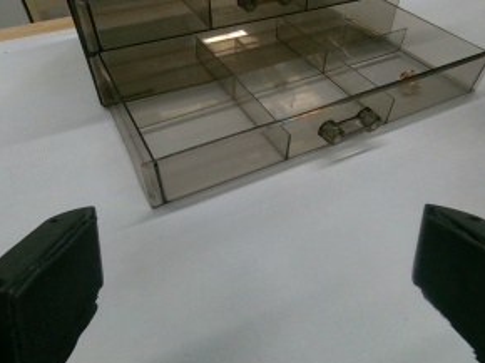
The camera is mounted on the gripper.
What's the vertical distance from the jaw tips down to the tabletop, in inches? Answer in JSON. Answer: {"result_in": 2.0}
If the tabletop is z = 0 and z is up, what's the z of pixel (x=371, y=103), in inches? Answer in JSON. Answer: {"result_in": 0.9}
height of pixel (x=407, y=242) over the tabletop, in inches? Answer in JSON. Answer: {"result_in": 0.0}
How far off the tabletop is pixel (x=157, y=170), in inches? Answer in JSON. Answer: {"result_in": 1.0}
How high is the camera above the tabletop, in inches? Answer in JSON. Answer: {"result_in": 5.5}
